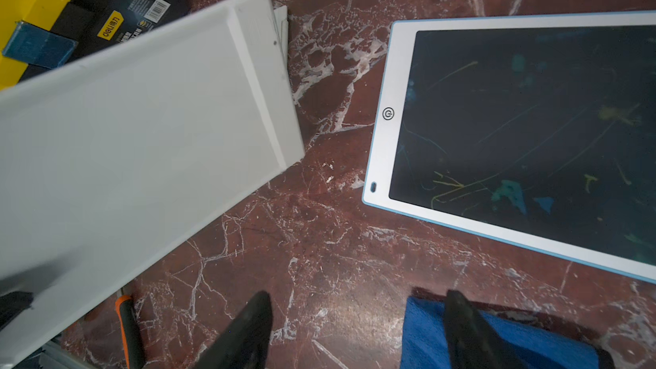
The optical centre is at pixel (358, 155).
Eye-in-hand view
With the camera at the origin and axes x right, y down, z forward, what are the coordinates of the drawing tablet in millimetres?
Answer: (169, -11, 225)
